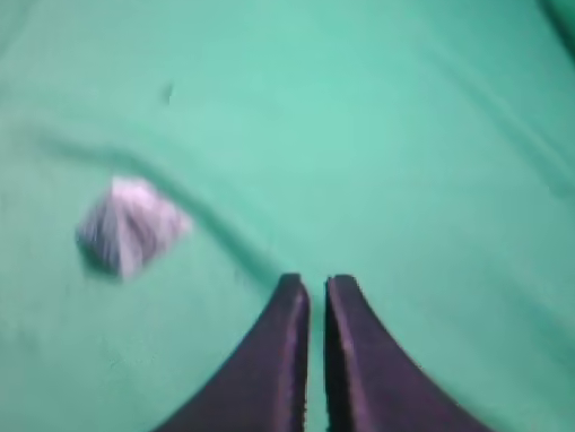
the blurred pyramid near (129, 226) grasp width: 0.057m
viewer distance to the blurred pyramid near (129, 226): 0.371m
